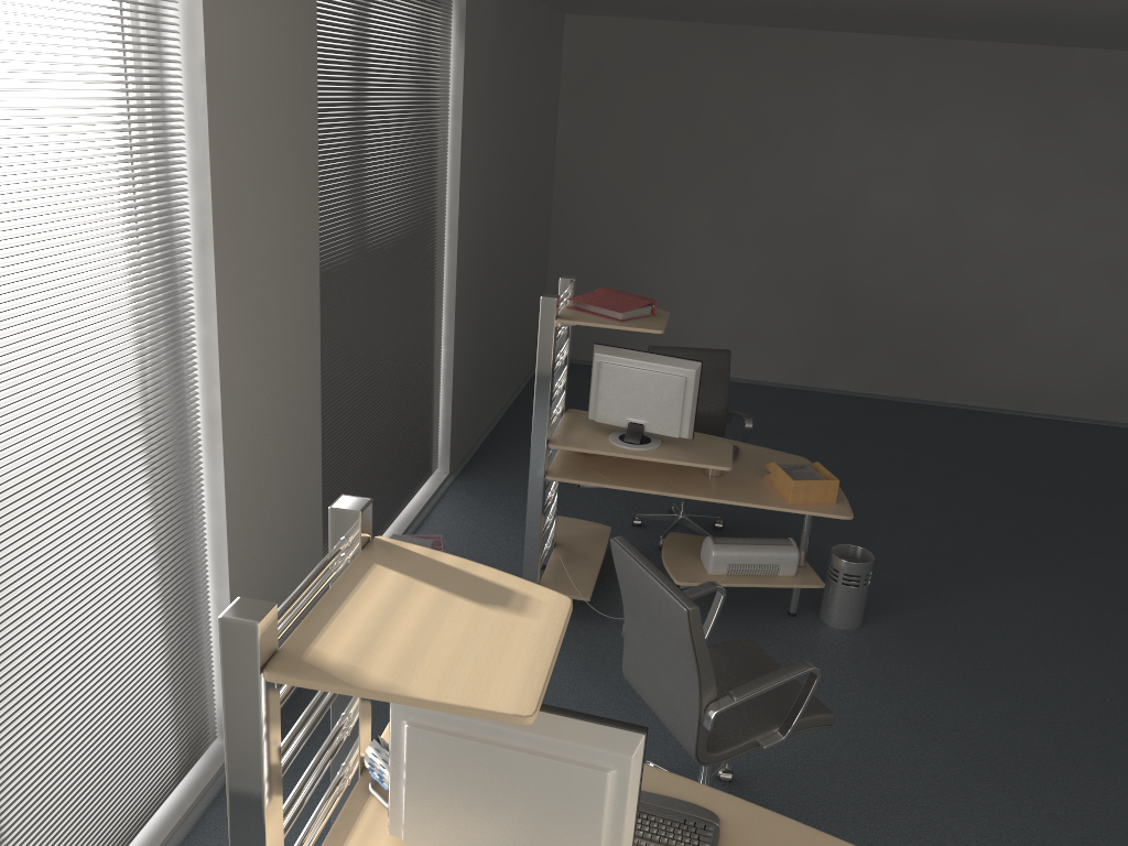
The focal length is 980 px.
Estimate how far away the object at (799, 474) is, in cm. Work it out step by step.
Edges: (768, 463), (839, 485)
True size: about 34.4 cm
Size in the image = sqrt((839 - 768)^2 + (485 - 463)^2) = 74 px
Distance = focal length * true size / size in the image = 980 * 34.4 / 74 = 455.6 cm
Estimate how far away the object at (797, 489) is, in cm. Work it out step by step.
Edges: (764, 477), (839, 484)
True size: about 35.1 cm
Size in the image = sqrt((839 - 764)^2 + (484 - 477)^2) = 75 px
Distance = focal length * true size / size in the image = 980 * 35.1 / 75 = 458.6 cm
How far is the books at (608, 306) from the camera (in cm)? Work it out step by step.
Edges: (574, 296), (654, 315)
True size: about 37.6 cm
Size in the image = sqrt((654 - 574)^2 + (315 - 296)^2) = 82 px
Distance = focal length * true size / size in the image = 980 * 37.6 / 82 = 449.4 cm
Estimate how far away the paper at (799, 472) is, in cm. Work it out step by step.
Edges: (780, 466), (823, 479)
True size: about 20.7 cm
Size in the image = sqrt((823 - 780)^2 + (479 - 466)^2) = 45 px
Distance = focal length * true size / size in the image = 980 * 20.7 / 45 = 450.8 cm
